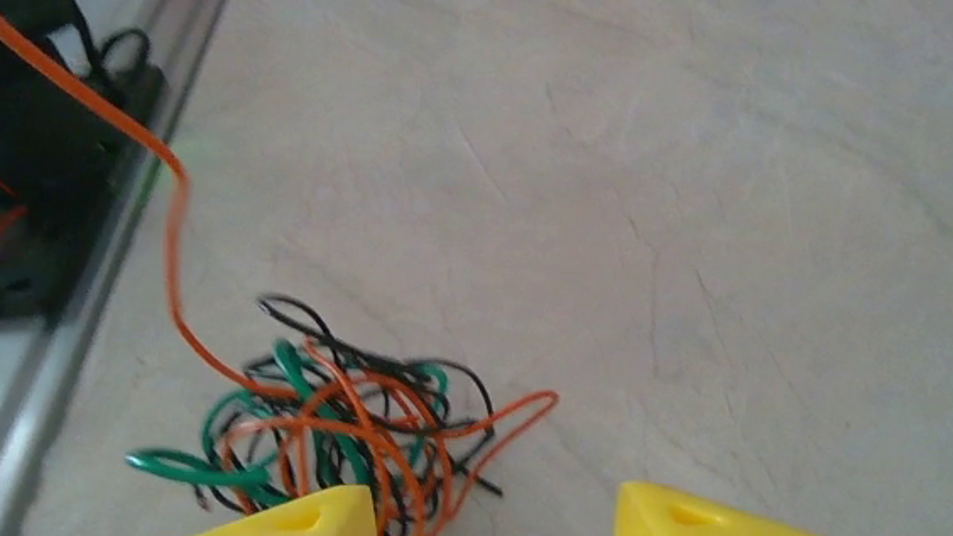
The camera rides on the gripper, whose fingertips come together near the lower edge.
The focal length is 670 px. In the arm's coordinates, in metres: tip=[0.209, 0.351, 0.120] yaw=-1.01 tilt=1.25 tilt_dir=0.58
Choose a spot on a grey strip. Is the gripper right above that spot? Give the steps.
Grey strip: at (16, 372)
Going straight down, the gripper lands: below the image
Error right in the image ≈ -0.195 m
Error up in the image ≈ 0.116 m
Image right, in the arm's axes = (cos(yaw), sin(yaw)) = (cos(-1.01), sin(-1.01)) = (0.532, -0.847)
Image up, in the arm's axes = (-sin(yaw), cos(yaw)) = (0.847, 0.532)
Move = error right × image right + error up × image up = -0.195 × (0.532, -0.847) + 0.116 × (0.847, 0.532) = (-0.005, 0.227) m
Goal = tip + move = (0.209, 0.351) + (-0.005, 0.227) = (0.204, 0.578) m
Length of the move = √((-0.005)² + 0.227²) = 0.227 m
Lined up (within 0.02 m)? 0.227 ≥ 0.02, so no
